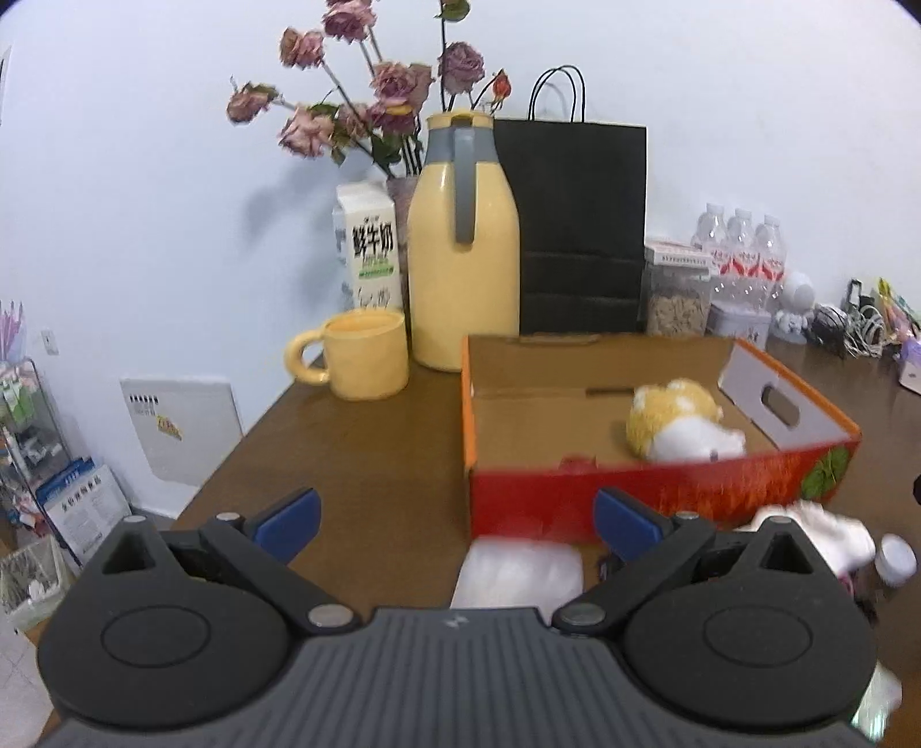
If you pan a magnifier upward starting at the photo's bottom edge, which of the yellow mug at (359, 363) or the blurred white packet at (518, 572) does it pass over first?
The blurred white packet
If a photographer sorted just the blurred white packet at (518, 572) and the yellow mug at (359, 363) into near and far layers, would the yellow mug at (359, 363) go in the foreground or the background?
The background
